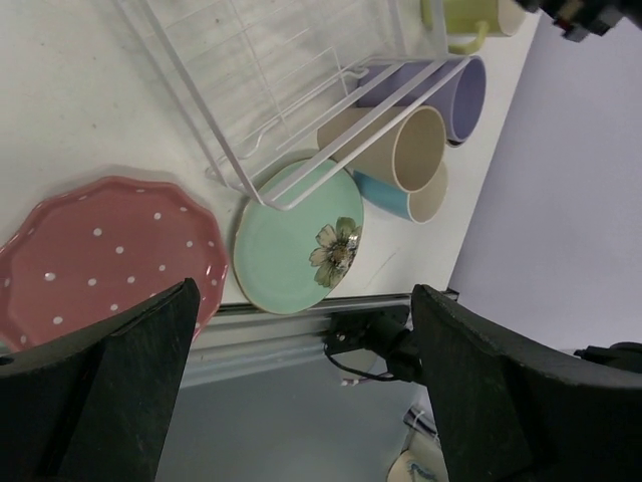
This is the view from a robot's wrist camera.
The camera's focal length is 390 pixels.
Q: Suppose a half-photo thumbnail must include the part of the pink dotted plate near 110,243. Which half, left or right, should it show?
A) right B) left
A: B
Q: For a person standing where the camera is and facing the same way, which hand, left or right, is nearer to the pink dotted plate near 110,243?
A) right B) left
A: B
